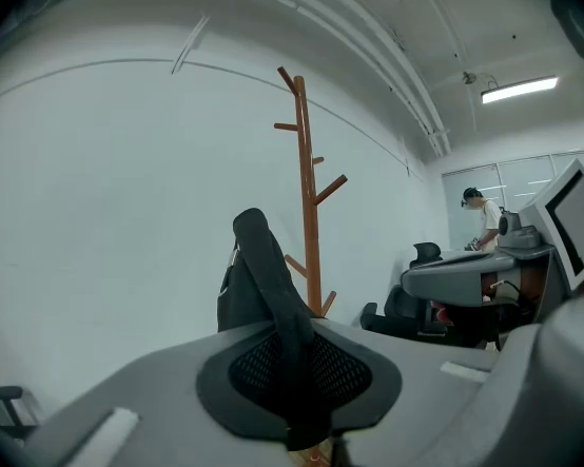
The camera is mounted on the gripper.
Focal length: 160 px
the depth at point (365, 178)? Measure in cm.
~111.2 cm.
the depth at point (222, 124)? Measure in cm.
~59.4 cm.
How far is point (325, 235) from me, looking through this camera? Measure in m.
~0.838 m.
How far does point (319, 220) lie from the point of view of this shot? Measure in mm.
~827 mm.
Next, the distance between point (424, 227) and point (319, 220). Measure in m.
~2.111 m.
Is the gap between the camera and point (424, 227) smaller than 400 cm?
Yes.
